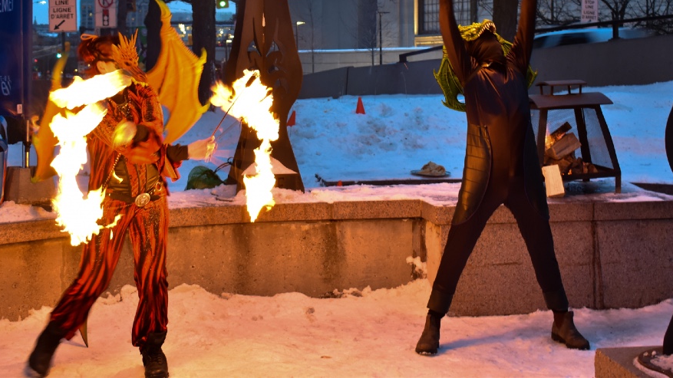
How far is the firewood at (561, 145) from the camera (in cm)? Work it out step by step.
Opposite edges: (550, 156), (577, 137)
Real size ≈ 25.2 cm
Size in the image = √((577 − 550)² + (156 − 137)²) = 33 px
Focal length ≈ 830 px
Distance = focal length × real size ÷ size in the image = 830 × 25.2 ÷ 33 = 633.8 cm
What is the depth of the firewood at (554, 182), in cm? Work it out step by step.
Opposite edges: (550, 164), (556, 196)
Real size ≈ 23.8 cm
Size in the image = √((556 − 550)² + (196 − 164)²) = 33 px
Distance = focal length × real size ÷ size in the image = 830 × 23.8 ÷ 33 = 598.6 cm
